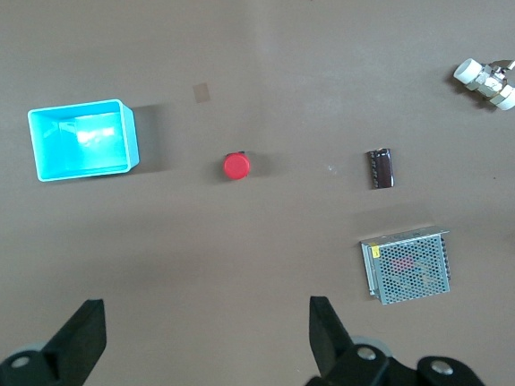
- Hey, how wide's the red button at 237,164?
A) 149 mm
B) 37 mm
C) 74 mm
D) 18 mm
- B)
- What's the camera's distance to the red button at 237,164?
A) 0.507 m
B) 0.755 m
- A)
